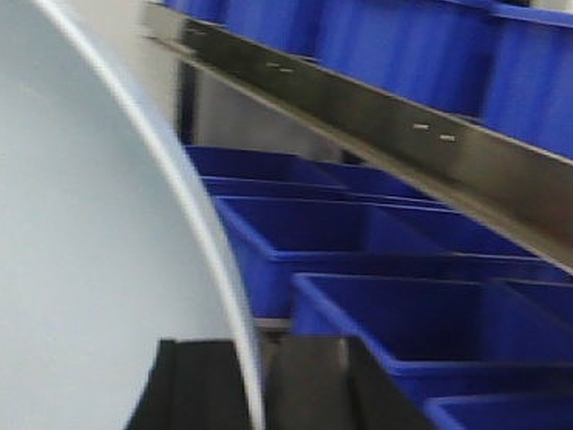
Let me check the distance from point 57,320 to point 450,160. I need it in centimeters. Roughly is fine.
Around 86 cm

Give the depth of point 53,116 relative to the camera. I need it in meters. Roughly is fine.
Around 0.13 m

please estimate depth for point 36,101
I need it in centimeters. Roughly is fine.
Around 13 cm

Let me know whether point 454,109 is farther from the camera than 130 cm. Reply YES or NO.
NO

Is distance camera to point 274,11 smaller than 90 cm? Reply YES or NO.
NO

